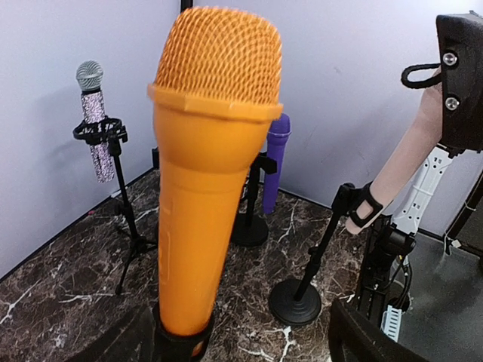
Suppose a toy car drives from the tripod at (113,132) straight to the photo's right side. Does it have to cross the middle of the photo?
yes
When the microphone at (89,73) is dragged toward the photo's centre, which side of it leads, left or right?
right
Which border of the image, right or left, is farther from the microphone at (89,73)?
right
If you rotated this photo by 180 degrees, would the tripod at (113,132) be the lower of the two, compared with the microphone at (89,73)?
no
If a loop walks image rows from top to bottom, which of the microphone at (89,73) or the tripod at (113,132) does it hit last?
the tripod
